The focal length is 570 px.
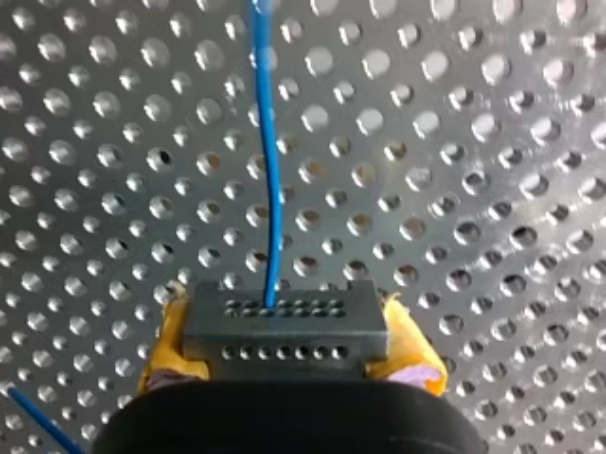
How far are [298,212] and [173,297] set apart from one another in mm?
68

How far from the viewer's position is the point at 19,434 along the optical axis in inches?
11.02

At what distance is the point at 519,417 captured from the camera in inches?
9.71

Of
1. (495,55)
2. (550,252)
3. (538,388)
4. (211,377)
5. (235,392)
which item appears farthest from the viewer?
(538,388)

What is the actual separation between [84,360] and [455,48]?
0.679 feet

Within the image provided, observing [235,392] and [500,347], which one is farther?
[500,347]

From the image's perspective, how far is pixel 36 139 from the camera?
0.23 meters

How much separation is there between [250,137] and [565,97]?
110 millimetres

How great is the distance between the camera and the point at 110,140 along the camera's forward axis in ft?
0.73

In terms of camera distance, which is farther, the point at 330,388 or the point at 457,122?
the point at 457,122

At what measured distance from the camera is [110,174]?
0.745ft

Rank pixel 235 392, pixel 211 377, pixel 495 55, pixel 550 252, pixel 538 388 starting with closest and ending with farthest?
pixel 235 392
pixel 211 377
pixel 495 55
pixel 550 252
pixel 538 388

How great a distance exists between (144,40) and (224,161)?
52 mm

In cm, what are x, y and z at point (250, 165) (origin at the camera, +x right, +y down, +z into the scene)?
(-2.0, -2.4, 22.1)

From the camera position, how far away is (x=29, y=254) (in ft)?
0.80

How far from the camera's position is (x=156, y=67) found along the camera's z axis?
0.692ft

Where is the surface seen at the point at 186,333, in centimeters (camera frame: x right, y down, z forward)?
(-2.4, 2.2, 11.6)

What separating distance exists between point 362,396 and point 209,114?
157mm

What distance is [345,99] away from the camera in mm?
210

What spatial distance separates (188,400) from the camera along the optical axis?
8.0 cm

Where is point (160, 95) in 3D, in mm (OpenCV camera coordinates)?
(-54, -50, 214)

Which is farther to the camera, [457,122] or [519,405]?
[519,405]

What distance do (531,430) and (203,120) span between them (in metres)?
0.19
